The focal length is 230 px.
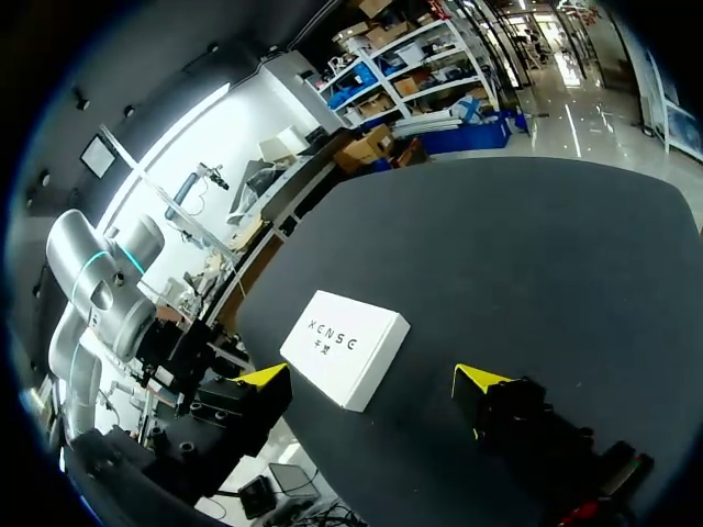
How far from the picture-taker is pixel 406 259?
0.42 meters

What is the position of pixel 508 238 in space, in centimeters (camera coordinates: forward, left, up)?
(31.2, -22.0, 6.6)

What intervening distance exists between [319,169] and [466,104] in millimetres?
1648

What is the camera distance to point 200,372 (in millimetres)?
240

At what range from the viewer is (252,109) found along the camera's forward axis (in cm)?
242.5

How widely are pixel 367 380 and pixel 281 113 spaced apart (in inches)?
154.12

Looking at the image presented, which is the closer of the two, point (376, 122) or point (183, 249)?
point (183, 249)

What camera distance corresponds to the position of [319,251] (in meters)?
0.65

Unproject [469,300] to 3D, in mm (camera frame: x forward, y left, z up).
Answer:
(298, -140, -27)

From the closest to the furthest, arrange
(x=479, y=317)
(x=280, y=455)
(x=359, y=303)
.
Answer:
1. (x=479, y=317)
2. (x=359, y=303)
3. (x=280, y=455)

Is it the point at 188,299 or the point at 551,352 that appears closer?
the point at 551,352

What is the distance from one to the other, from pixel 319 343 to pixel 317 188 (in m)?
2.20

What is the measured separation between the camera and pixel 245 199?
2582 mm

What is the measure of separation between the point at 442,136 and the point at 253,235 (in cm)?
207.3

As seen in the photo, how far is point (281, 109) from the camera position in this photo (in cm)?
270.3

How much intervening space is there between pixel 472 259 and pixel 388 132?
217.7 centimetres

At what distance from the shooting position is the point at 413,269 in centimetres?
39.6

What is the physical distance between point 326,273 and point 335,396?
0.33m

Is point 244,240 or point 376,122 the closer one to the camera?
point 244,240

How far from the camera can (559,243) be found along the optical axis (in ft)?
0.82

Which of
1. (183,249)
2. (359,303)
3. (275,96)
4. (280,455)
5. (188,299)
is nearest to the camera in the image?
(359,303)

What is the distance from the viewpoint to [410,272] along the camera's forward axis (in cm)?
39.6

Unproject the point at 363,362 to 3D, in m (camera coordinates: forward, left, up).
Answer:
(0.291, 0.007, -0.108)
